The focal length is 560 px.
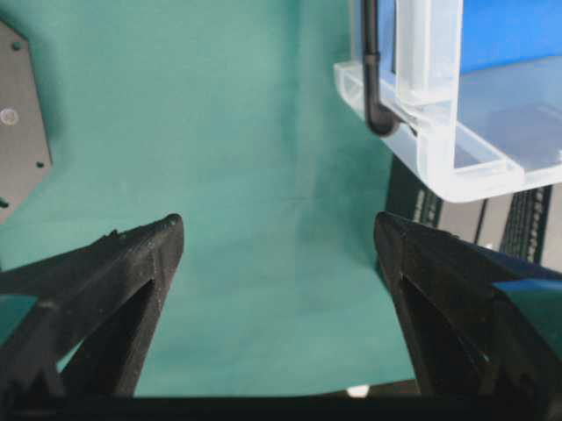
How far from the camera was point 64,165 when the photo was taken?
15.84 inches

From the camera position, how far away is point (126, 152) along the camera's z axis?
40.8 centimetres

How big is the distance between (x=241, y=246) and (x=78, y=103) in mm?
172

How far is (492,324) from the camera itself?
0.090 metres

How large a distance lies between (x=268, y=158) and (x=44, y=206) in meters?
0.171

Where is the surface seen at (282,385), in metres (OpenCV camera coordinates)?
(0.010, 0.179, 0.559)

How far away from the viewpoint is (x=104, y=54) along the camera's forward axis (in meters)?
0.372

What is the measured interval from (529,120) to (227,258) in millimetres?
254

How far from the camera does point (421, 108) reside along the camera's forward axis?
0.884 feet

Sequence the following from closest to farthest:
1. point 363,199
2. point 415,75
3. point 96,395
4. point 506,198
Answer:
point 96,395 → point 415,75 → point 506,198 → point 363,199

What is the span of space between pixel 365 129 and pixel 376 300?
0.585 feet

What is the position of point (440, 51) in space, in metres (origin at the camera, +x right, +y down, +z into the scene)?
(0.077, -0.071, 0.256)

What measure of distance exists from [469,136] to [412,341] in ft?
0.763

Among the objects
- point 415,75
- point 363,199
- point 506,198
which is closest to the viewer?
point 415,75

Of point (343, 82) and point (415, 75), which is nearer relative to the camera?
point (415, 75)

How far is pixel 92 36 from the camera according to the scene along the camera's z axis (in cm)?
36.5

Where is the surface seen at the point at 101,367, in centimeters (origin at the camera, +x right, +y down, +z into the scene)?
(-3.9, 3.7, 12.8)

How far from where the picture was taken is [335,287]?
515 millimetres

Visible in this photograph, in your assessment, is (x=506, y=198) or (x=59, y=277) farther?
(x=506, y=198)

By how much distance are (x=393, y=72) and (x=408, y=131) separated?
3.4cm

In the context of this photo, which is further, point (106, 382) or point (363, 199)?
point (363, 199)

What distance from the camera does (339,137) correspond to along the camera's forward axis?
0.441 meters

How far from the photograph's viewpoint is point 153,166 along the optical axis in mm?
418
